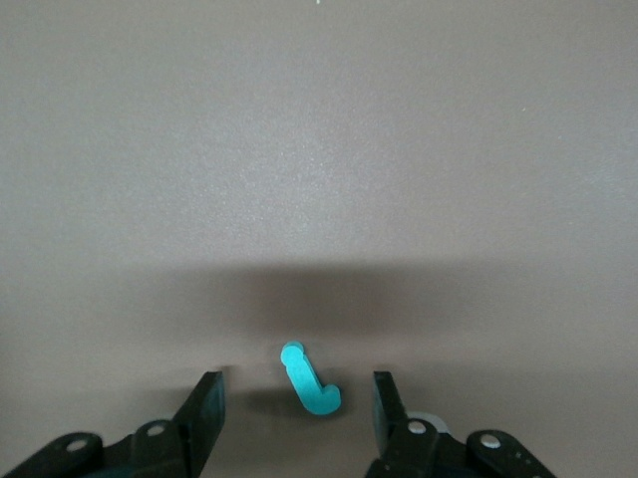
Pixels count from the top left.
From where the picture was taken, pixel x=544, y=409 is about 6.7 inches away.
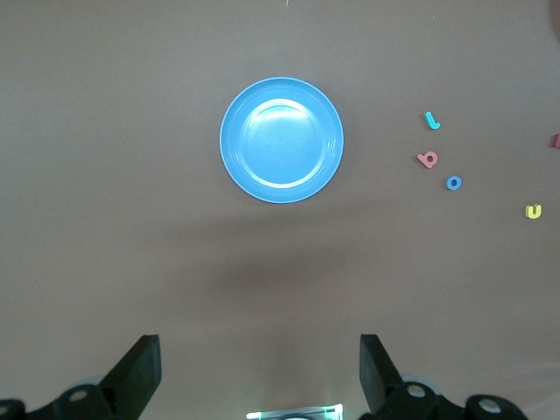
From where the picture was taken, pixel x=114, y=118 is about 21.5 inches away.
